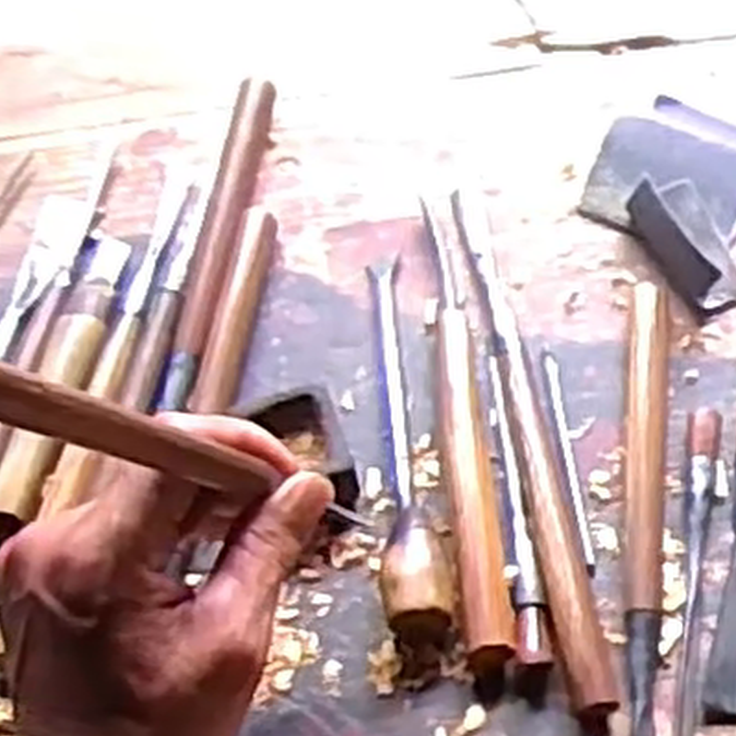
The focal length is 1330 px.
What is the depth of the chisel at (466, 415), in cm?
55.4
